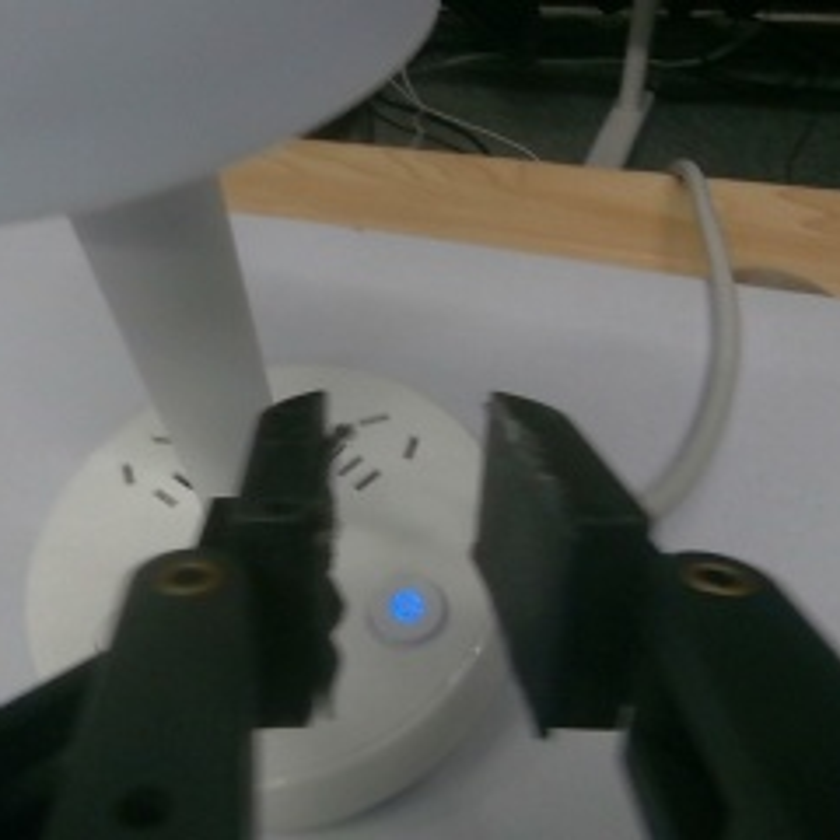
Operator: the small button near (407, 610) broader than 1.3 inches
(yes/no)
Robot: no
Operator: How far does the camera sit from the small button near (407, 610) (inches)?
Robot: 6.3
